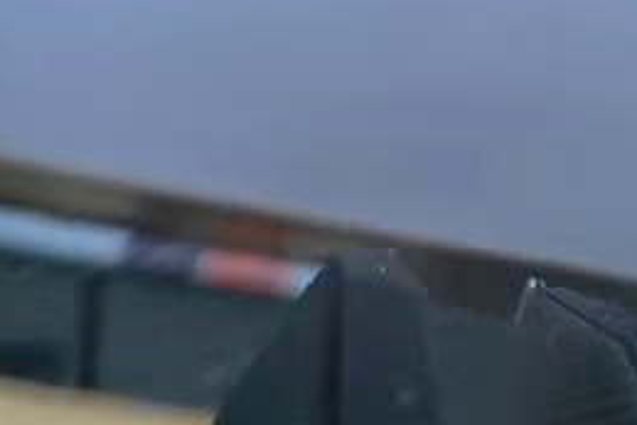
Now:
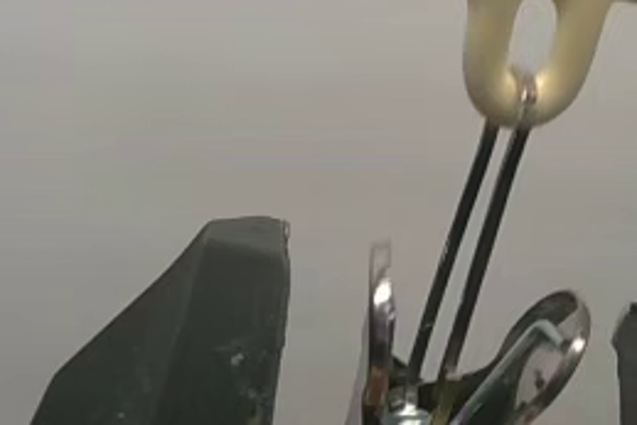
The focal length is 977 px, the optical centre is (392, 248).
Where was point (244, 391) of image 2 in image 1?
on the gripper
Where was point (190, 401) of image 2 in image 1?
on the gripper
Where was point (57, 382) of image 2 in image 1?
on the gripper
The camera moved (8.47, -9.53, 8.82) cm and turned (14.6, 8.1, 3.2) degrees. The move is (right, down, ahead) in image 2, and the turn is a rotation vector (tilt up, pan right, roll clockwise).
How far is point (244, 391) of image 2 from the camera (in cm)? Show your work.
Same point in image 1: it moves with the camera, so can't triangulate
Depth: about 7.0 cm
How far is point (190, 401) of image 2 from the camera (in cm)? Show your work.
Same point in image 1: it moves with the camera, so can't triangulate
Depth: about 6.8 cm
